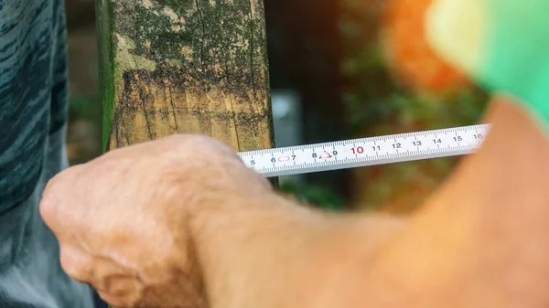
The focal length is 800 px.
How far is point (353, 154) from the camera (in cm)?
38.4
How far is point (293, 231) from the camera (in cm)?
23.3
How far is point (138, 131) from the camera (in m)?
0.328
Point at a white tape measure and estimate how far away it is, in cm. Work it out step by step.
Pixel: (367, 152)
Opposite edges: (246, 164), (484, 137)
Apparent size = √((484 - 246)² + (164 - 137)²) = 240 px
True size ≈ 11.6 cm
Distance from the camera = focal length · true size / apparent size = 800 · 11.6 / 240 = 38.7 cm
